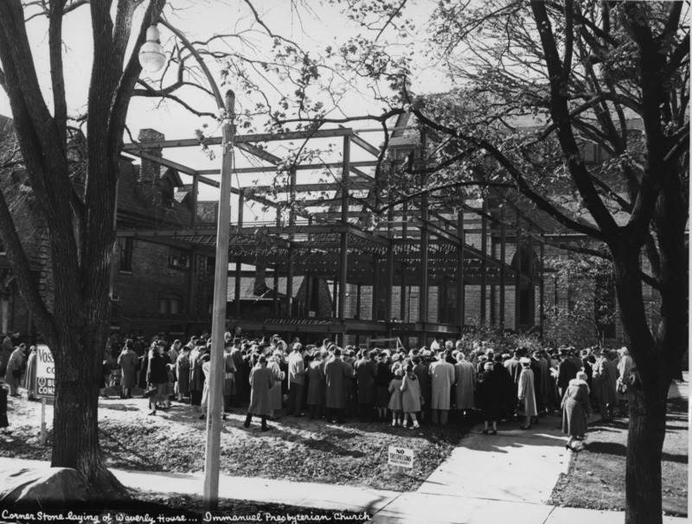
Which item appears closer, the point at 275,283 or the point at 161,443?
the point at 161,443

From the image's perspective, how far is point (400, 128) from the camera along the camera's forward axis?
15766 millimetres

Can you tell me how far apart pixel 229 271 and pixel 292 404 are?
32736 mm

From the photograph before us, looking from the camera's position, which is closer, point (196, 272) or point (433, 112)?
point (433, 112)

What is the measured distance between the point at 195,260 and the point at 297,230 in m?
11.6

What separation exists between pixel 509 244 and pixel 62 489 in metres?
43.6

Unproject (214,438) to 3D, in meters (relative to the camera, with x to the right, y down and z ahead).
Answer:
(-1.65, 2.23, 8.77)

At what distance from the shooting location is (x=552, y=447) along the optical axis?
1480cm

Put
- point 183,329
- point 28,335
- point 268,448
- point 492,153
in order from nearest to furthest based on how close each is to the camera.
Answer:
point 492,153, point 268,448, point 28,335, point 183,329

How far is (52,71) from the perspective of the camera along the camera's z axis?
1022cm

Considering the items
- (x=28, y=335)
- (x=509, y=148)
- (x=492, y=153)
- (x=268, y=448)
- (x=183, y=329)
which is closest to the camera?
(x=492, y=153)

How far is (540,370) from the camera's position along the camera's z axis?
18.2m

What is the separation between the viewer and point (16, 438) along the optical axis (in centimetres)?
1686

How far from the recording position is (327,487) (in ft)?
40.3

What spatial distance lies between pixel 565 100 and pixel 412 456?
6208mm

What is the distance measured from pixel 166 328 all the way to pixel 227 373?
20.3m

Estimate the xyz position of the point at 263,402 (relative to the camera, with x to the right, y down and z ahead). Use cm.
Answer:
(-196, 334, 1655)

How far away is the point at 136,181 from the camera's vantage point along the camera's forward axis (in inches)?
1475

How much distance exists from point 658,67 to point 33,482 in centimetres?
905

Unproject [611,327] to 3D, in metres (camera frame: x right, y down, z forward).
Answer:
(17.31, 4.25, 45.28)

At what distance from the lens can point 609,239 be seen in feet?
28.0

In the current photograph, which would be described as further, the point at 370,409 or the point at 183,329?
the point at 183,329

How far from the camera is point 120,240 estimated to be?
34969 millimetres
